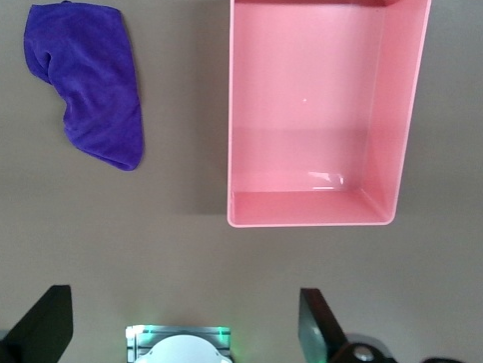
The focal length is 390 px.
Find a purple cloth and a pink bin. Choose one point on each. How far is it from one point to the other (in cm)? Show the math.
Purple cloth: pixel (76, 42), depth ≈ 53.1 cm
Pink bin: pixel (326, 53), depth ≈ 56.7 cm
Difference across the image ≈ 35.6 cm
Depth difference = 56.7 - 53.1 = 3.6 cm
Total distance = √(difference across the image² + depth difference²) = √(35.6² + 3.6²) = 35.8 cm
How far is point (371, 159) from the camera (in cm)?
60.1
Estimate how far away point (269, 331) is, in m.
0.739
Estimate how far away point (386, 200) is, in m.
0.558
